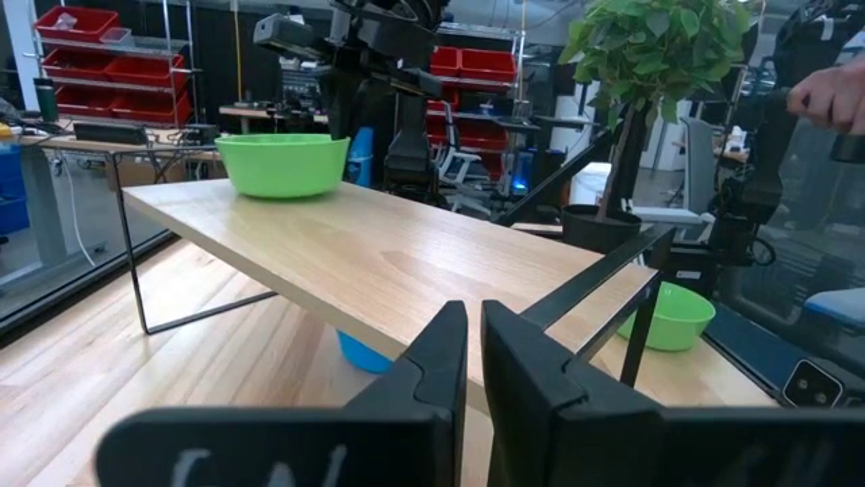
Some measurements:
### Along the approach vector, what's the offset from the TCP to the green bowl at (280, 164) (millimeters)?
Something like 269 mm.

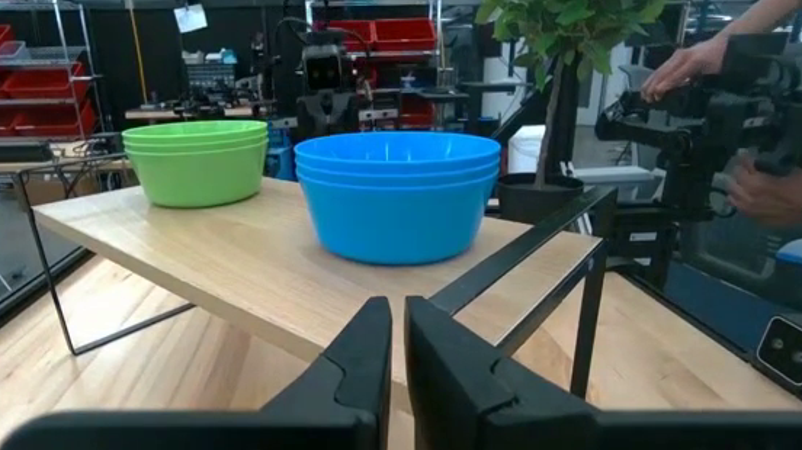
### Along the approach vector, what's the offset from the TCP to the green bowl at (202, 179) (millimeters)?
Something like 261 mm.

